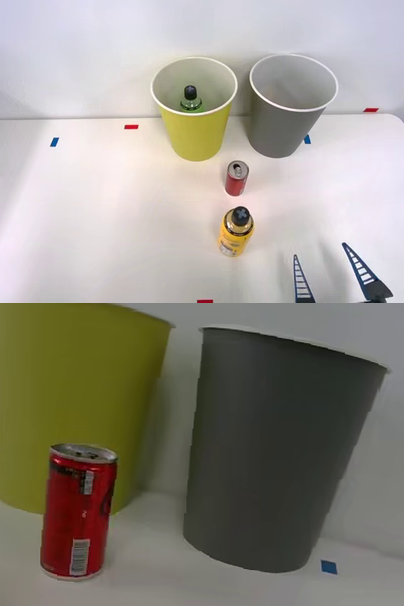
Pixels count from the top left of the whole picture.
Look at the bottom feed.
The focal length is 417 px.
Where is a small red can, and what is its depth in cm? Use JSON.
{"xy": [76, 510], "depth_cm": 31.9}
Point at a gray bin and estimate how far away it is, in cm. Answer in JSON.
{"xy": [274, 455], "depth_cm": 39.5}
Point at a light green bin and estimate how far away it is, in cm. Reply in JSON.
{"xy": [62, 409], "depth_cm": 41.5}
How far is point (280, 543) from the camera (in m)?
0.43
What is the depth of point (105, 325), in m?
0.39
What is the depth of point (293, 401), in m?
0.37
